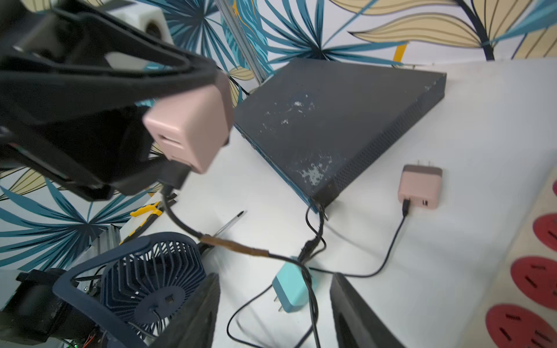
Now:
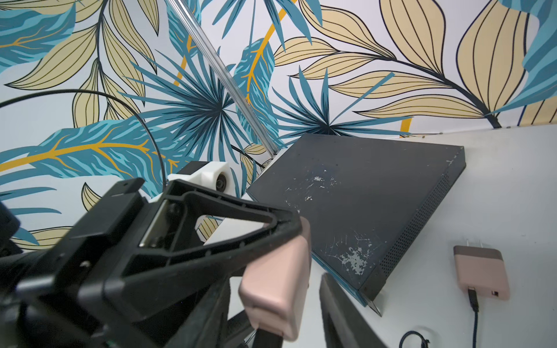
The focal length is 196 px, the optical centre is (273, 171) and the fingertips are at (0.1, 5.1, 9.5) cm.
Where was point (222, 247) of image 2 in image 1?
[122, 74]
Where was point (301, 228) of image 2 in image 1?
[214, 77]
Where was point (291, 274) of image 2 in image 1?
[195, 114]
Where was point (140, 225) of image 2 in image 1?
[17, 30]
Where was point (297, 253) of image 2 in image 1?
[206, 99]
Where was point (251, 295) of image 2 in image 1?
[153, 123]
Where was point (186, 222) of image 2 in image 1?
[87, 49]
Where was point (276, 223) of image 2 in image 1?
[189, 68]
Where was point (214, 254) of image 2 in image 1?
[111, 77]
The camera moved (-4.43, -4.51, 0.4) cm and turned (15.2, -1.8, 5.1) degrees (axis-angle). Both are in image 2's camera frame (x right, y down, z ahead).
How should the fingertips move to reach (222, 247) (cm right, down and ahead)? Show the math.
Same point in image 1: (122, 74)
Lens distortion: small, but non-square pixels can throw off triangulation
Estimated depth ≈ 8.8 cm
Right of the camera ≈ -2.3 cm
Down from the camera ≈ 3.2 cm
Offset = (right, down, depth) − fingertips = (-2.3, 3.2, 8.8) − (0.1, 5.1, 9.5) = (-2.4, -1.9, -0.7) cm
Between the fingers? no
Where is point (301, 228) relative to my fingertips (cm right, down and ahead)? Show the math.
Same point in image 1: (214, 77)
Lens distortion: small, but non-square pixels can throw off triangulation
Estimated depth ≈ 10.2 cm
Right of the camera ≈ 1.4 cm
Down from the camera ≈ 2.8 cm
Offset = (right, down, depth) − fingertips = (1.4, 2.8, 10.2) − (0.1, 5.1, 9.5) = (1.3, -2.3, 0.7) cm
Between the fingers? no
